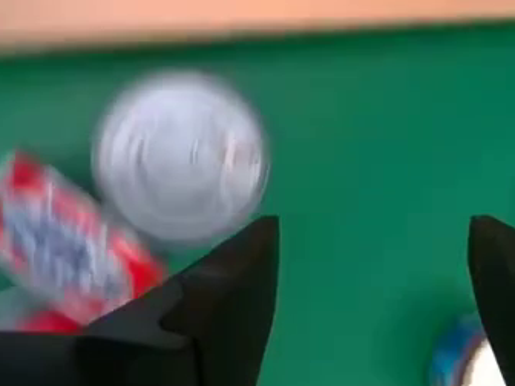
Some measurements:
[request] Pulling the red-labelled tin at [57, 238] to centre it in the picture: is the leading edge its left or right side?
[reply] right
[request] If a grasp were aimed at the exact centre of this view, on which side of the gripper would the red-labelled tin at [57, 238] be, left or right?
[reply] left
[request] If the silver-lidded tin at [180, 158] gets towed away from the middle of the image, which side goes first, right or left?
[reply] left
